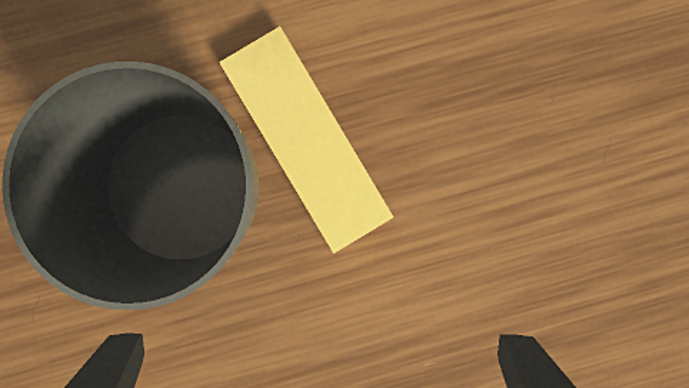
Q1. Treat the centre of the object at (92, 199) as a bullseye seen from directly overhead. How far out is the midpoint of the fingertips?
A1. 53 millimeters.

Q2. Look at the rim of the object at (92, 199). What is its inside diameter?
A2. 54 millimeters.

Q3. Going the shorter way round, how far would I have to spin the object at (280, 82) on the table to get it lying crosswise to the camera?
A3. 59°.

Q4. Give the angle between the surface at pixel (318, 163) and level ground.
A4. 0°.

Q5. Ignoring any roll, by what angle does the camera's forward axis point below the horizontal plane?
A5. 86°.

